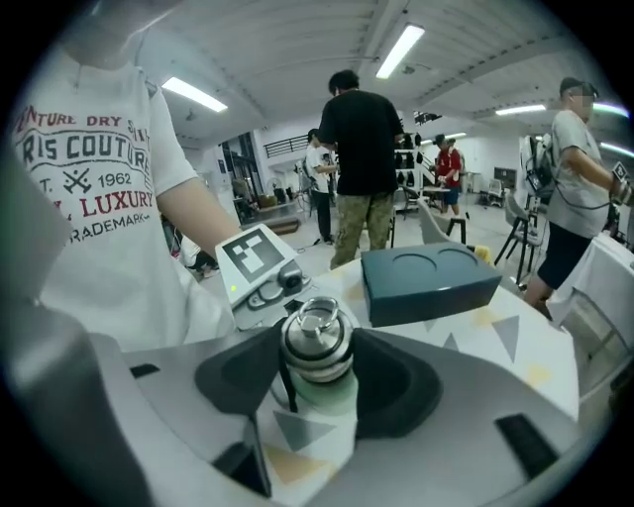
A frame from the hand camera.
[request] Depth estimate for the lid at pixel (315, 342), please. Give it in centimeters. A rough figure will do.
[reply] ~8 cm
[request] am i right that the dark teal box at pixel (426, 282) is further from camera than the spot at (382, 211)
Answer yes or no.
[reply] no
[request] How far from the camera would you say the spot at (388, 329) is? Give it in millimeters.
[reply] ~216 mm
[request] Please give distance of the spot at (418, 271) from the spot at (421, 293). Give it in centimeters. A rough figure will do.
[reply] ~5 cm
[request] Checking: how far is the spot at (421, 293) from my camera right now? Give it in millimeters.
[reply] ~184 mm
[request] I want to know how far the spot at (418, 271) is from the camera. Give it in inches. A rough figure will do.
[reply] ~9 in
